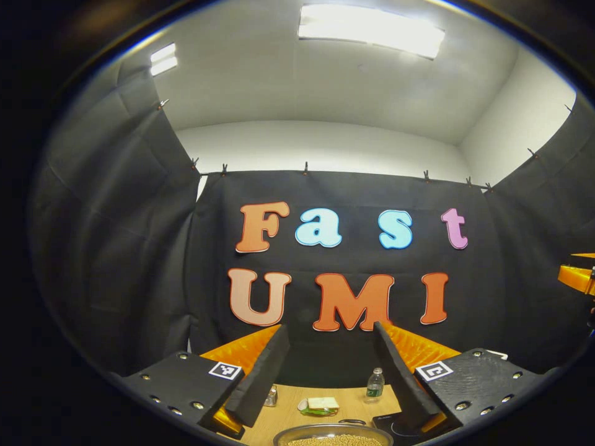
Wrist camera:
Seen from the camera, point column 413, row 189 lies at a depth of 36 inches.
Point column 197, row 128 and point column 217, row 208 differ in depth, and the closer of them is point column 217, row 208.
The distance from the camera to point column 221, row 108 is 81 inches.
